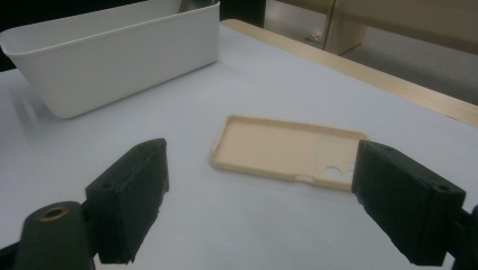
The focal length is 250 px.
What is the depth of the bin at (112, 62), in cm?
32.2
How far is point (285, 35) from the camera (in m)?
2.154
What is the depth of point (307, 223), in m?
0.211
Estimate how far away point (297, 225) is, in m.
0.210
